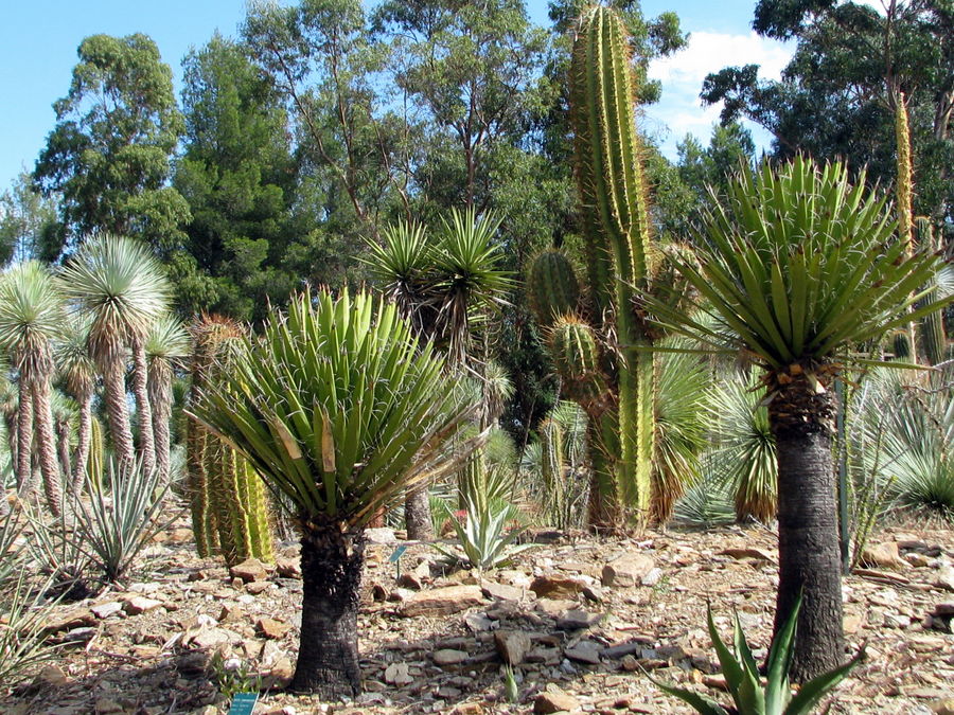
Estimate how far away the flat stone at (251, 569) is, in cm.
748.4
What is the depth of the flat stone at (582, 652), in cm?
544.5
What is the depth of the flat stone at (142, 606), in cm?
686.3
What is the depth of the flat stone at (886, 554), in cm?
683.6
